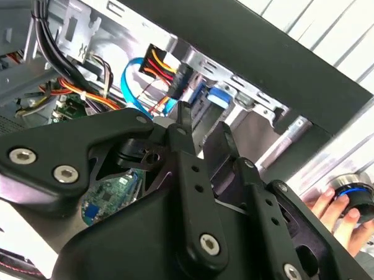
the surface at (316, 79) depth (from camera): 15.8 cm
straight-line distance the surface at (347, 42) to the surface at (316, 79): 20.6 cm
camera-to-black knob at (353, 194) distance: 37.5 cm
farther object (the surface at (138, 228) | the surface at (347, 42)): the surface at (347, 42)
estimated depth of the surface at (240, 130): 34.1 cm
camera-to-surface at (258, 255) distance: 7.5 cm
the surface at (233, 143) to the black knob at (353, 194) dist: 33.6 cm
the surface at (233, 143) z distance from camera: 14.2 cm
